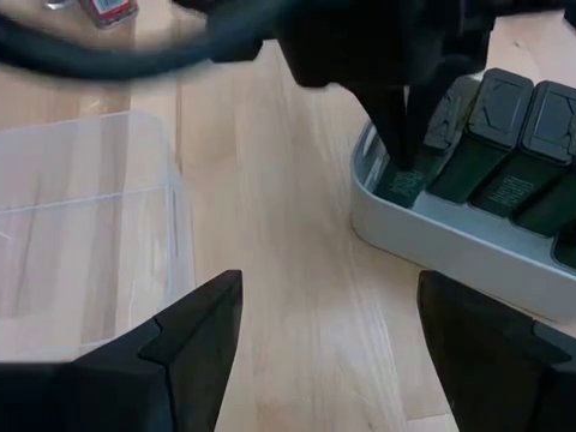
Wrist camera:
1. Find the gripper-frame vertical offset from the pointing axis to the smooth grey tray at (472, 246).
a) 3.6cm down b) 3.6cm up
a) 3.6cm down
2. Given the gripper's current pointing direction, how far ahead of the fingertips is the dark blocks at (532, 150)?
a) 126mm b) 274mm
a) 126mm
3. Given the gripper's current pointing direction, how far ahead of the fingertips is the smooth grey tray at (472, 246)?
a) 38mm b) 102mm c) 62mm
b) 102mm
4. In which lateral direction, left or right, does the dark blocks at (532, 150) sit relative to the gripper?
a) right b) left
a) right
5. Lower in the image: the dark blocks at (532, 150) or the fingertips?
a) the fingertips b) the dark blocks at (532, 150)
a) the fingertips
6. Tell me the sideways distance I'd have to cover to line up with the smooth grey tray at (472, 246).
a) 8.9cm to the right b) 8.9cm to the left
a) 8.9cm to the right
